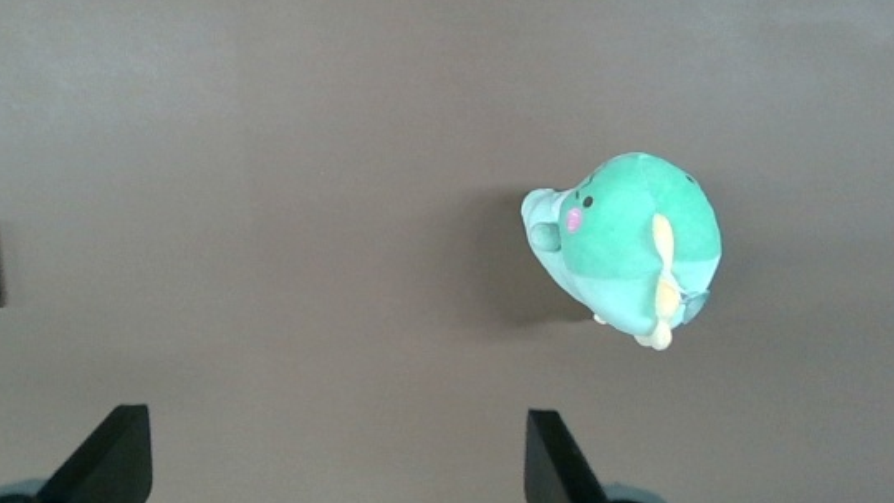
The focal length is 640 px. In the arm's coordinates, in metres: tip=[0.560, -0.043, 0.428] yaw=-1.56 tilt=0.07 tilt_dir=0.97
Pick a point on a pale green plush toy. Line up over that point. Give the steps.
Pale green plush toy: at (631, 239)
Where the gripper would land: (398, 220)
Error right in the picture ≈ 0.155 m
Error up in the picture ≈ 0.010 m (measured parallel to the ground, though from here the point appears below the landing spot)
Picture right, in the arm's axes = (cos(yaw), sin(yaw)) = (cos(-1.56), sin(-1.56)) = (0.011, -1.000)
Picture up, in the arm's axes = (-sin(yaw), cos(yaw)) = (1.000, 0.011)
Move = error right * picture right + error up * picture up = 0.155 * (0.011, -1.000) + 0.010 * (1.000, 0.011) = (0.012, -0.155) m
New position = tip + move = (0.560, -0.043) + (0.012, -0.155) = (0.572, -0.198) m
Length of the move = sqrt(0.012^2 + (-0.155)^2) = 0.155 m
Already lined up (within 0.02 m)? 0.155 >= 0.02, so no
